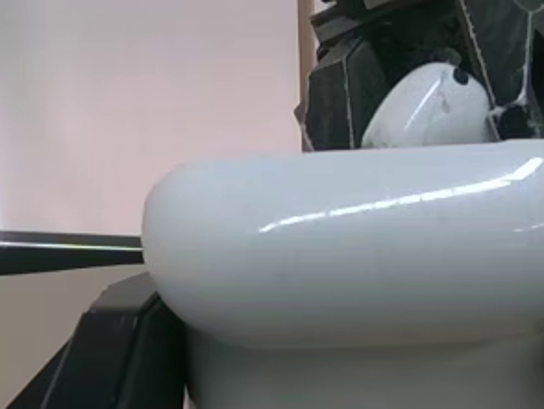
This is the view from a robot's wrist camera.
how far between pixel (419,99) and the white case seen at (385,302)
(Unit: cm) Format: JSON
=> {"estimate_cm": 5}
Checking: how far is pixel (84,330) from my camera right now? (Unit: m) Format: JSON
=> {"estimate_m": 0.08}
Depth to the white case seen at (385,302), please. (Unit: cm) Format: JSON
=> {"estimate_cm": 7}
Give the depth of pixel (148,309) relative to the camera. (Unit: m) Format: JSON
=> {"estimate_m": 0.08}
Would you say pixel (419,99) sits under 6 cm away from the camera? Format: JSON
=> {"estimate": false}
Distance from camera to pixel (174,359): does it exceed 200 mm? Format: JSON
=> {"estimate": false}
